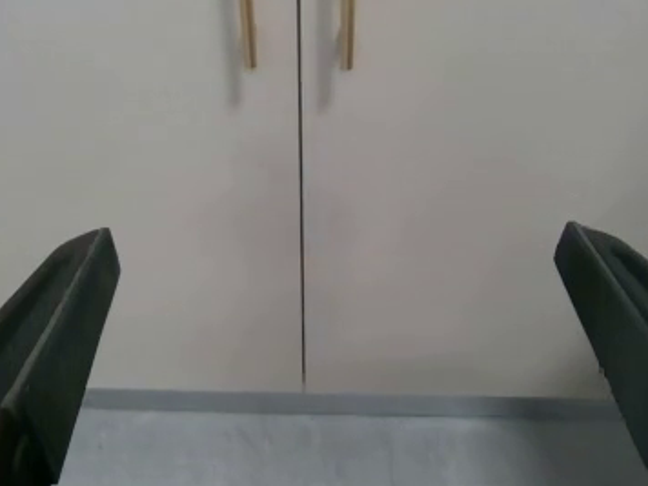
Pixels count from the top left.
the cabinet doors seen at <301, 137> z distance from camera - 20.9 inches
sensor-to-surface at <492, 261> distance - 24.3 inches
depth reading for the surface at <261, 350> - 27.5 inches
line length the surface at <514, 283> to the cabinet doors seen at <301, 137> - 10.8 inches
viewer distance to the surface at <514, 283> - 24.9 inches
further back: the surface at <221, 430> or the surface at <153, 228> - the surface at <221, 430>
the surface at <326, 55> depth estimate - 19.2 inches
